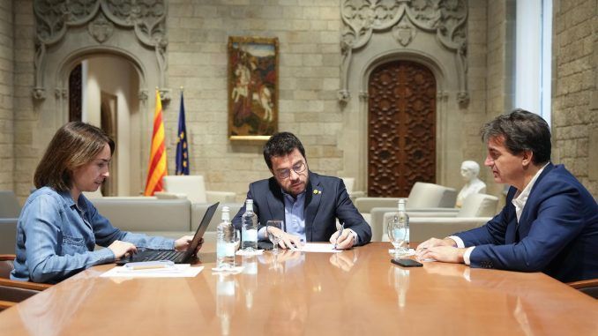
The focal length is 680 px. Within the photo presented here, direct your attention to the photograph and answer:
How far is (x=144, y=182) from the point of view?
11.7m

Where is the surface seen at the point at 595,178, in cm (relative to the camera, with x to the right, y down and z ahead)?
(307, 11, 704)

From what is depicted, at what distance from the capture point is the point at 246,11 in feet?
37.2

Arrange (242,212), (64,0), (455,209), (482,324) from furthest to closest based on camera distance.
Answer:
(64,0), (455,209), (242,212), (482,324)

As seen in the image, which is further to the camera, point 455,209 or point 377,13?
point 377,13

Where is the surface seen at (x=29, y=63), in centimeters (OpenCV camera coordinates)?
(-440, -171, 1112)

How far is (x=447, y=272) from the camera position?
260cm

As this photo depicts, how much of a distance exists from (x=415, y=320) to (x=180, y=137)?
9.37m

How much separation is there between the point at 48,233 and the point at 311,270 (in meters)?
1.02

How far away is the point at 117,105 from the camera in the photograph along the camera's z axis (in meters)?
14.5

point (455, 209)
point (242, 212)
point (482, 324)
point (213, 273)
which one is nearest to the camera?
point (482, 324)

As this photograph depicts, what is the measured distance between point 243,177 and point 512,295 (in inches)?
369

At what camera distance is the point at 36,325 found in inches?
69.8

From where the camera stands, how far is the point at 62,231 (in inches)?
107

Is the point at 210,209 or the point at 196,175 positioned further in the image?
the point at 196,175

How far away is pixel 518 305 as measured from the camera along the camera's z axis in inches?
79.9

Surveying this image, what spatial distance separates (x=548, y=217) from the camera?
8.78 feet

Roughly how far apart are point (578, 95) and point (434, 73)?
4.27m

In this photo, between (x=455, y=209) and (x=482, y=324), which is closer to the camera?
(x=482, y=324)

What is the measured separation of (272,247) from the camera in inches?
130

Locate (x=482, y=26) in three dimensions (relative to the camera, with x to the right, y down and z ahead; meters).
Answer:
(3.07, -2.35, 11.36)

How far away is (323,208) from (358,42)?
26.4ft

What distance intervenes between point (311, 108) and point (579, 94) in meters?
4.90
